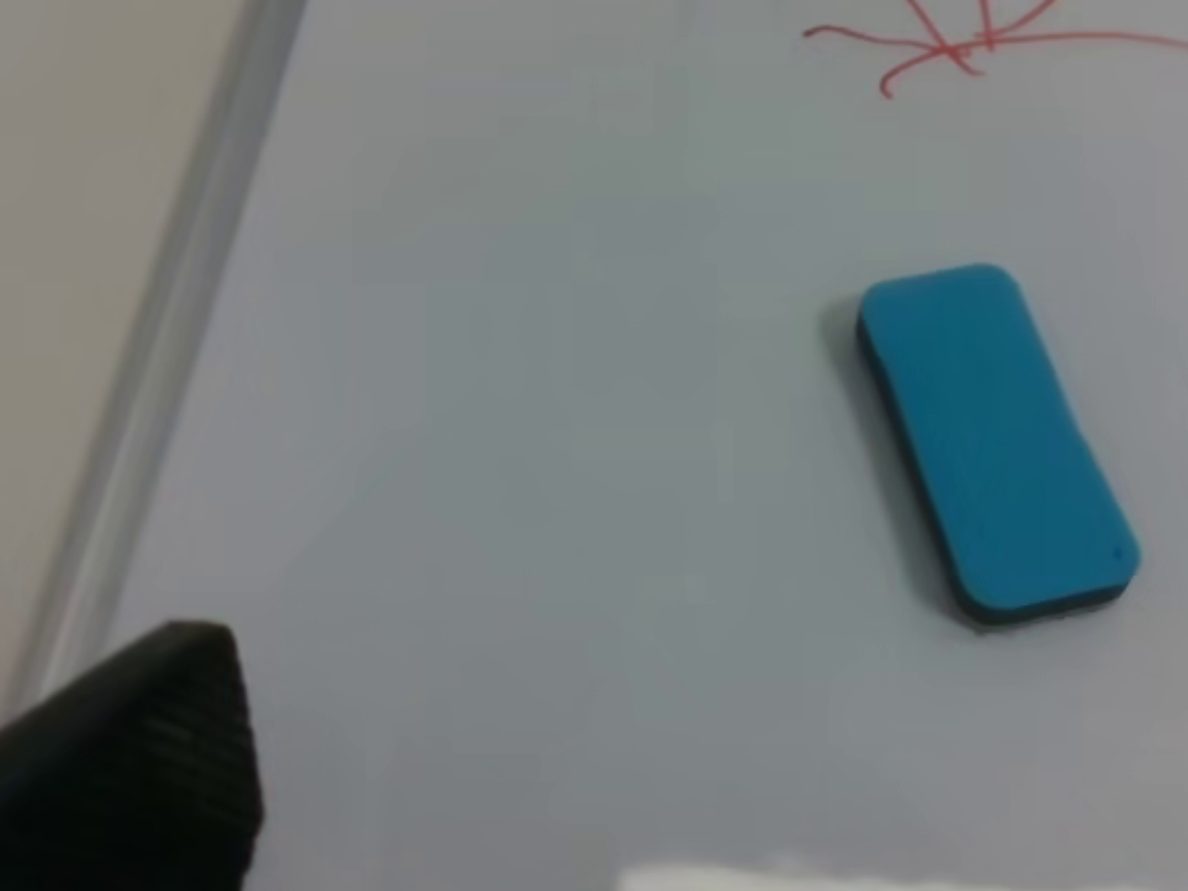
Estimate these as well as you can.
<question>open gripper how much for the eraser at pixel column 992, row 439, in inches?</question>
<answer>1.9 in</answer>
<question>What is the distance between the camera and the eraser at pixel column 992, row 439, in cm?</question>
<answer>37.8 cm</answer>
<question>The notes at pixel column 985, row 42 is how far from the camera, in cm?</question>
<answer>46.3 cm</answer>
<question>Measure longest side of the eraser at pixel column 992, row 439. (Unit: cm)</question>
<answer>10.4 cm</answer>
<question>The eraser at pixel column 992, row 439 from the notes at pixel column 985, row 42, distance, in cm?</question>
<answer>15.5 cm</answer>
